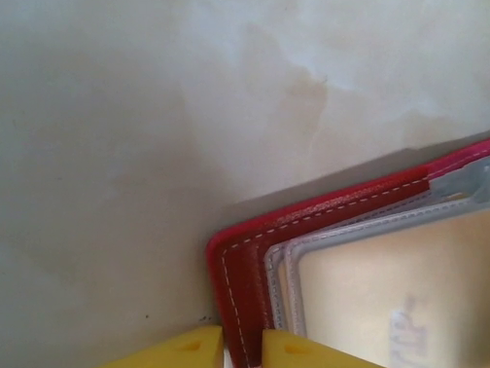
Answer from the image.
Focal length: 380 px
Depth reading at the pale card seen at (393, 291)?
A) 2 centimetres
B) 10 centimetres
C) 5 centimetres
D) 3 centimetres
B) 10 centimetres

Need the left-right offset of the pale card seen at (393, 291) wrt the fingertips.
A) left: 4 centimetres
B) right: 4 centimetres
B) right: 4 centimetres

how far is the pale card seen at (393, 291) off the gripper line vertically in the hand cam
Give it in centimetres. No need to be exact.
Up: 1 centimetre.

